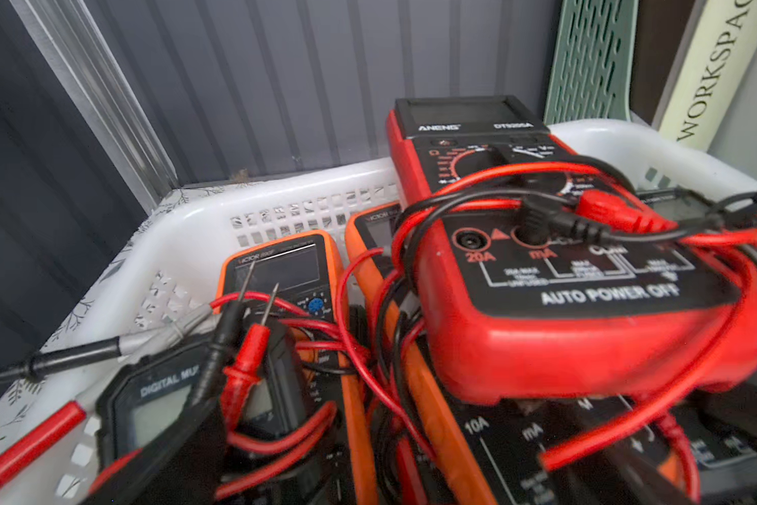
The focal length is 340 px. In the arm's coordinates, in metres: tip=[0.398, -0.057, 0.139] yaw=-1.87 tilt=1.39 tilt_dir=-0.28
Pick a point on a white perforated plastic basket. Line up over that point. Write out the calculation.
White perforated plastic basket: at (167, 274)
Where the gripper would land: (399, 499)
Error right in the image ≈ -0.136 m
Error up in the image ≈ 0.106 m
Image right, in the arm's axes = (cos(yaw), sin(yaw)) = (cos(-1.87), sin(-1.87)) = (-0.295, -0.956)
Image up, in the arm's axes = (-sin(yaw), cos(yaw)) = (0.956, -0.295)
Move = error right × image right + error up × image up = -0.136 × (-0.295, -0.956) + 0.106 × (0.956, -0.295) = (0.141, 0.099) m
New position = tip + move = (0.398, -0.057) + (0.141, 0.099) = (0.539, 0.042) m
Length of the move = √(0.141² + 0.099²) = 0.172 m
Lined up already (within 0.02 m)? 0.172 ≥ 0.02, so no
